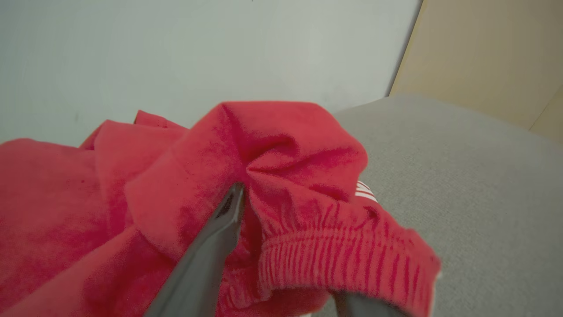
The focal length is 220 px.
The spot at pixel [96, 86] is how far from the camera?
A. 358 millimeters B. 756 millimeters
A
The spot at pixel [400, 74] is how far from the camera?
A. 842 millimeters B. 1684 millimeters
A
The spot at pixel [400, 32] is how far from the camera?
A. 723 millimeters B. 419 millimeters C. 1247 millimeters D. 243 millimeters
A
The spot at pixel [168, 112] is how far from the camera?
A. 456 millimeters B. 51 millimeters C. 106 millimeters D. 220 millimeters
A
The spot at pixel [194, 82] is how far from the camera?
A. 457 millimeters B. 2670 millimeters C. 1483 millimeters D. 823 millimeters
A
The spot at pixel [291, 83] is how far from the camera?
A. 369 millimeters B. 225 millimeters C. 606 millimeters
C
